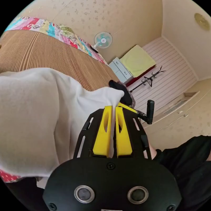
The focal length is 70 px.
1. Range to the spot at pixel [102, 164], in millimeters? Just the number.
46
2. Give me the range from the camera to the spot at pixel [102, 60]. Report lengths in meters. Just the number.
1.235
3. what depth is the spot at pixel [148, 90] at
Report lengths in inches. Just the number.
89.5
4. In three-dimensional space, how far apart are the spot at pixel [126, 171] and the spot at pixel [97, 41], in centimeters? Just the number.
173.1
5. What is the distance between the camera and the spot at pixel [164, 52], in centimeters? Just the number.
171.8
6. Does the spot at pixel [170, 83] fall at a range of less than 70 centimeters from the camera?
No.
